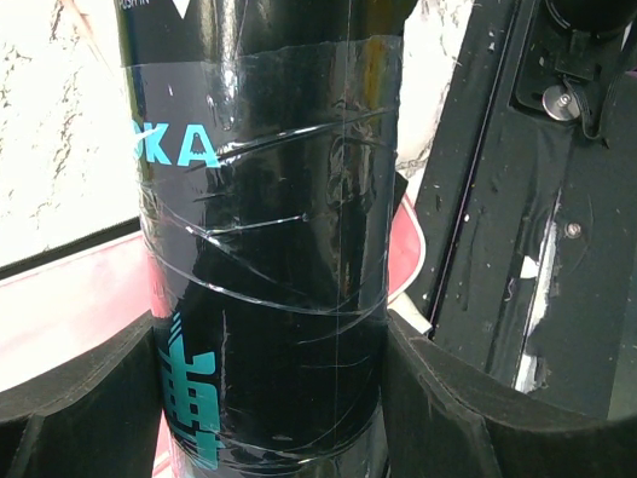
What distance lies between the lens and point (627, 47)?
0.38 metres

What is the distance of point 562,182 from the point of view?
0.35 m

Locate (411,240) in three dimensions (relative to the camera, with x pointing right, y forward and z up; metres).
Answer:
(0.055, 0.283, -0.001)

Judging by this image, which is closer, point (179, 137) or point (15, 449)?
point (15, 449)

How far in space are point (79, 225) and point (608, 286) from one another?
0.37 metres

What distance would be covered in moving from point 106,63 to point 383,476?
14.00 inches

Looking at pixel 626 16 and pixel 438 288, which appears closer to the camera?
pixel 438 288

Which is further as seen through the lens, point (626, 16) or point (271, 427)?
point (626, 16)

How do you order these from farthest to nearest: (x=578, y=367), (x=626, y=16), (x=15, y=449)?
(x=626, y=16)
(x=578, y=367)
(x=15, y=449)

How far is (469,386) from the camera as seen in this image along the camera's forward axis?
3.39 inches

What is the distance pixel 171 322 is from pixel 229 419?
0.087ft

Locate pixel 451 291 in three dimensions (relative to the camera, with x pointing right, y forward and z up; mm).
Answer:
(92, 332, -36)

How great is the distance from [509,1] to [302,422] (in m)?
0.41

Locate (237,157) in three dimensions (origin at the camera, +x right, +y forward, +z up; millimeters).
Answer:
(-16, 91, 16)

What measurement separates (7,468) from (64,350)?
0.826 feet

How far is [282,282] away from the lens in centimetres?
9.9

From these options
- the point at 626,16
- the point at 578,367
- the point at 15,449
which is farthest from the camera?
the point at 626,16

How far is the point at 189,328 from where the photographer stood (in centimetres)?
10.5

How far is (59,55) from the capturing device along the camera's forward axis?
358 mm

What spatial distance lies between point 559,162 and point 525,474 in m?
0.35

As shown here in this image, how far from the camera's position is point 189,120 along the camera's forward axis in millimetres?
90

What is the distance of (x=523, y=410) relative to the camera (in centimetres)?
7.2

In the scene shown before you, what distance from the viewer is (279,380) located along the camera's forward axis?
105mm
